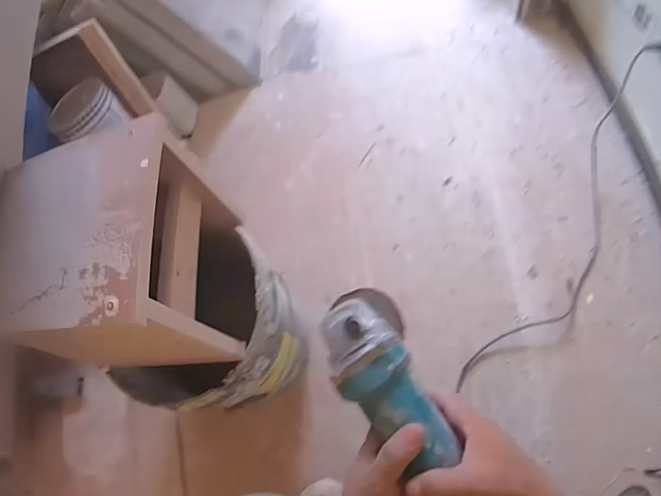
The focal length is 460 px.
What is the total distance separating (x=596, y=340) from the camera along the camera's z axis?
2.535 feet

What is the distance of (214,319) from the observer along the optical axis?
0.588m

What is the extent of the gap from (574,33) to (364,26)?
0.619 m

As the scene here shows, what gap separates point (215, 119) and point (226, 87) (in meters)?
0.097

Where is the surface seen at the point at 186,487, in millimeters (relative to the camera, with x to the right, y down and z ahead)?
(-308, 516, 849)

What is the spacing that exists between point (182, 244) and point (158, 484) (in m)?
0.679

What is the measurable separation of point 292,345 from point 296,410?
0.508 ft

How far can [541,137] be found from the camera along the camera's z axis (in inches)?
37.73

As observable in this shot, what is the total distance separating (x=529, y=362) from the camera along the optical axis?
0.798m

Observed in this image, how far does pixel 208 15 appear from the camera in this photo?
1.155 meters

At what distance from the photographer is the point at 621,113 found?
841 millimetres

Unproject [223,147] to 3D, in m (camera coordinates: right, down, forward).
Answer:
(-0.280, -0.264, 1.150)

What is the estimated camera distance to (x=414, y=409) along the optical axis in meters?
0.357

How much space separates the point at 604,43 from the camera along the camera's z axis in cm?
87.2

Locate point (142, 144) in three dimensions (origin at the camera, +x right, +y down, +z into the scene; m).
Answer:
(-0.192, -0.106, 0.431)

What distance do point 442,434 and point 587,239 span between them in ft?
2.231

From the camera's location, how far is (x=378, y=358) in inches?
14.42

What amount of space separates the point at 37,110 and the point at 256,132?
1.842 feet
